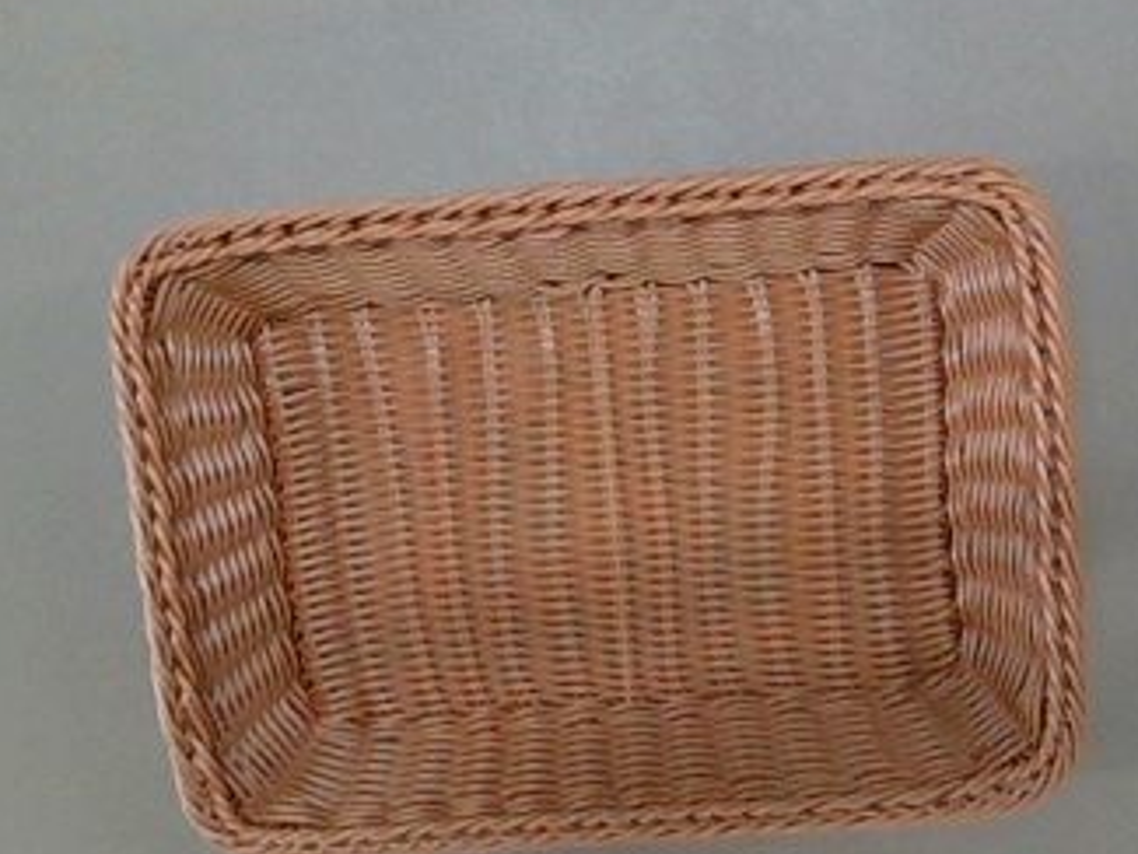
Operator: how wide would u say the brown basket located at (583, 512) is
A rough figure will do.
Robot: 24 cm, roughly.
